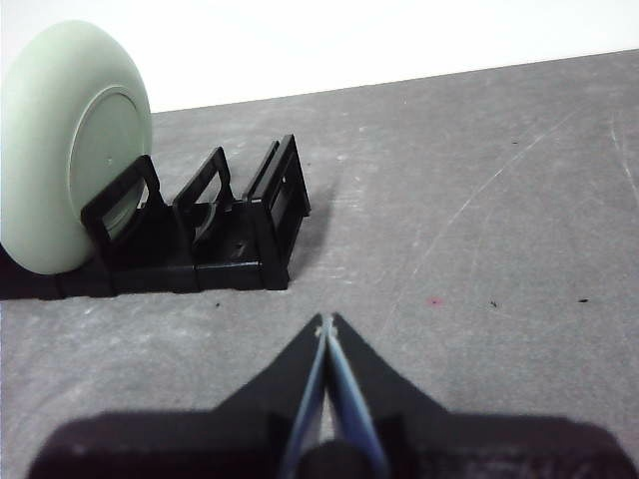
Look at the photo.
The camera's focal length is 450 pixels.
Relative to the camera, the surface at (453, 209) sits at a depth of 38.8 cm.
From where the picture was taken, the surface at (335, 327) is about 11.7 cm away.
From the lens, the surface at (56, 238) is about 32.0 cm away.
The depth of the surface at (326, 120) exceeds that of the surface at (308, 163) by 10.8 cm.
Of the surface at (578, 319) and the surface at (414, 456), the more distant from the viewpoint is the surface at (578, 319).
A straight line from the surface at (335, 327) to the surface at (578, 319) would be 21.0 cm long.
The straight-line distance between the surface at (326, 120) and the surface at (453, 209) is 30.1 cm.
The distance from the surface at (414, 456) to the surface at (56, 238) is 33.6 cm.
